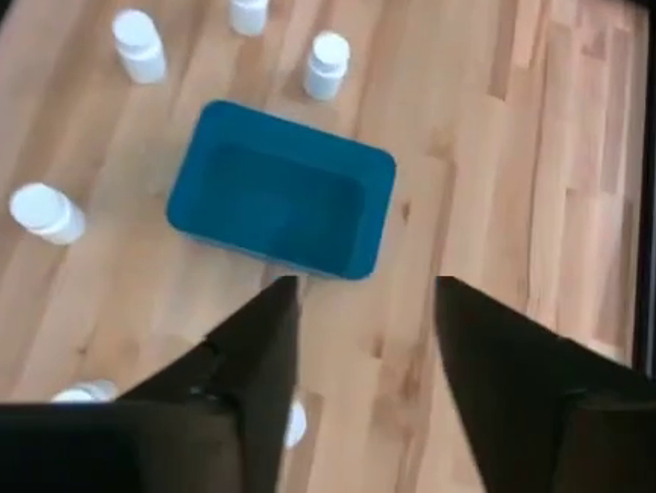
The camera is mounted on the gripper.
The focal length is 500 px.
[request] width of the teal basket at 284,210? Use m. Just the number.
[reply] 0.184
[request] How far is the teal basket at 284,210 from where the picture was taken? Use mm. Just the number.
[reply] 497
